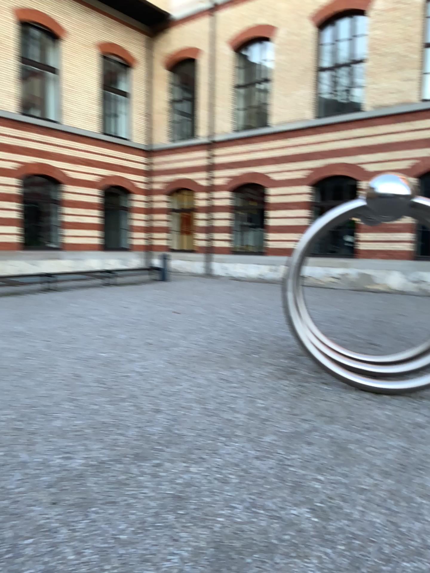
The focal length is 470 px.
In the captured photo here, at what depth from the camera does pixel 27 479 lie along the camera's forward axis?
2.97 metres

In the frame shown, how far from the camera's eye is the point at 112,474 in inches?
120

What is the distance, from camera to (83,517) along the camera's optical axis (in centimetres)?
260

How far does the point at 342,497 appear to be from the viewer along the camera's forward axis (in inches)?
112

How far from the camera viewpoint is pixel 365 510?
8.91 ft

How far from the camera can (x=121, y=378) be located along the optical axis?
4.94 meters

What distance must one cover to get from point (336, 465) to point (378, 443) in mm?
555

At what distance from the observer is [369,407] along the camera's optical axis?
435 cm

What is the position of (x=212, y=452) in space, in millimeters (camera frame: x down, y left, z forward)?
(1229, 9, 3381)

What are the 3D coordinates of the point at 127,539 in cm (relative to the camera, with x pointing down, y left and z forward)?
(133, 44, 243)

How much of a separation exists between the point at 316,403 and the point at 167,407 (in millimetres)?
1392

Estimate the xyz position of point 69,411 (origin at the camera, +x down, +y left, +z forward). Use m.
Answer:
(1.13, 1.24, 4.05)

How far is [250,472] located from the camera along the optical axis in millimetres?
3117

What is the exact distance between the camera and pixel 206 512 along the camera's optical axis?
2.67 metres
